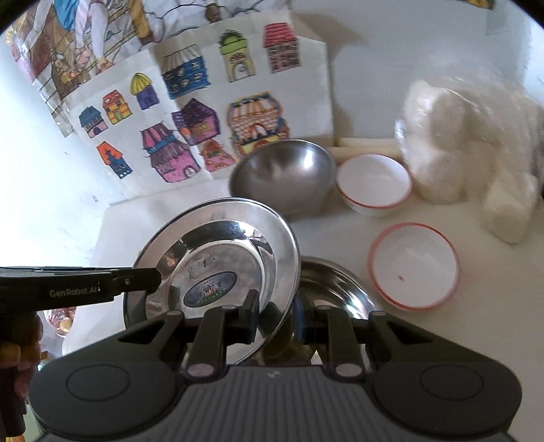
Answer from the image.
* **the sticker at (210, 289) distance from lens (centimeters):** 18
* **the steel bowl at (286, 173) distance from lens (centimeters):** 31
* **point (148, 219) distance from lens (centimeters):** 38
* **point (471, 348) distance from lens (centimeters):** 17
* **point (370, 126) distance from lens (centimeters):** 30
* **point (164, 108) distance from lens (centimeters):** 28
